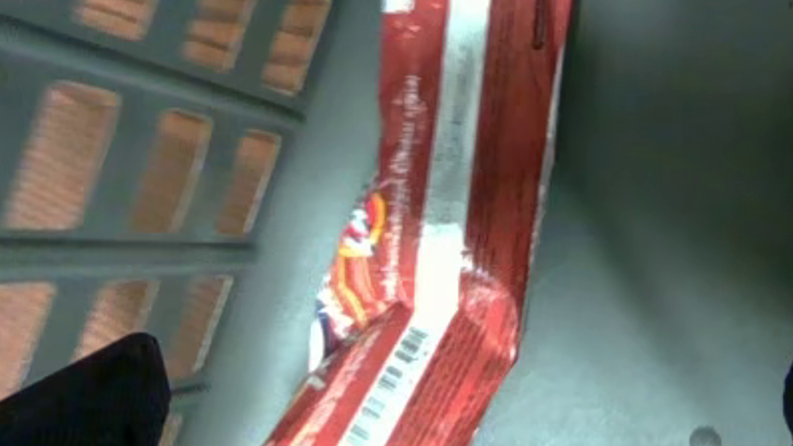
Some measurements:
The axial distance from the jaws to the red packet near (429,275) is 3 centimeters.
